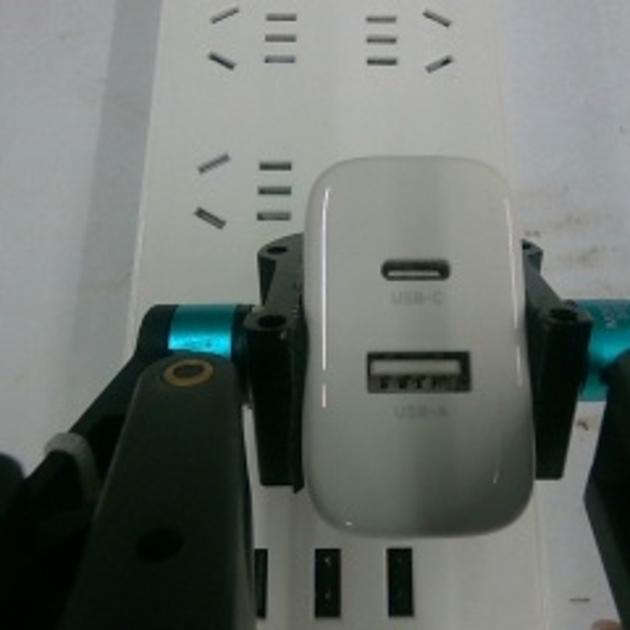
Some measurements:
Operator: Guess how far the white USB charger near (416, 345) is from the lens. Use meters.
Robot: 0.088
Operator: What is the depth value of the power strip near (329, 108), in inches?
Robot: 5.4
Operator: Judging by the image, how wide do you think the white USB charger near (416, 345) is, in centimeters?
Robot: 3.3
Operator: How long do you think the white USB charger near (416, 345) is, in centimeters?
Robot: 6.1
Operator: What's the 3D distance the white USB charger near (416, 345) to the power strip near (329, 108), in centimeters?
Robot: 7.4
